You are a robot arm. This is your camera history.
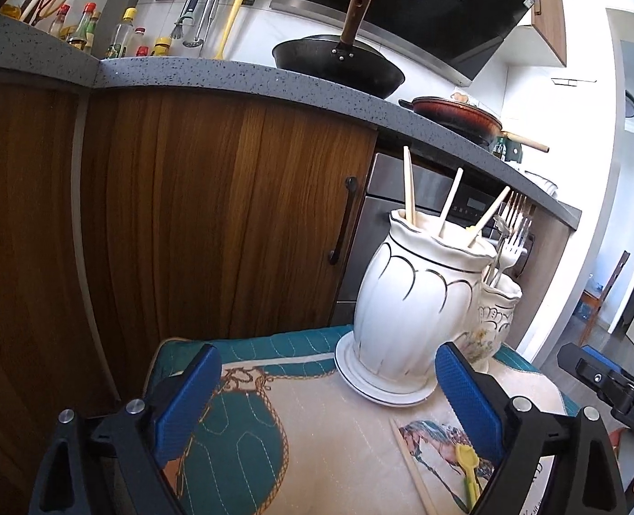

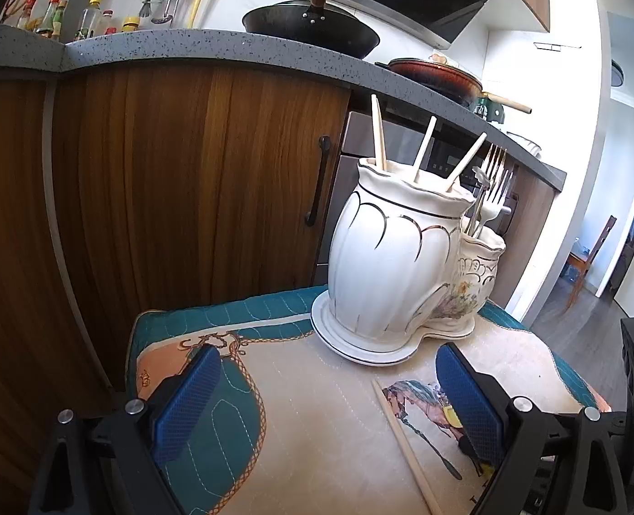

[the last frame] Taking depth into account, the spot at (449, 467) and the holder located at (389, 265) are 6 inches apart.
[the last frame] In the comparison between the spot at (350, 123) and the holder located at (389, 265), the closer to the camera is the holder located at (389, 265).
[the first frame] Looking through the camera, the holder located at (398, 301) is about 7 inches away.
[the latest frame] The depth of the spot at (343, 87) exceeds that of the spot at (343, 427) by 9 inches.
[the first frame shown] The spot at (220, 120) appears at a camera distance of 14 inches.
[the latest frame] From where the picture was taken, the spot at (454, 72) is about 24 inches away.
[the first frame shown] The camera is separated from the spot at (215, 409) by 7 inches.
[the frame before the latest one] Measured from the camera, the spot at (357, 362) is 9 inches away.
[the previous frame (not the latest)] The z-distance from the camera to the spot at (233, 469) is 5 inches.
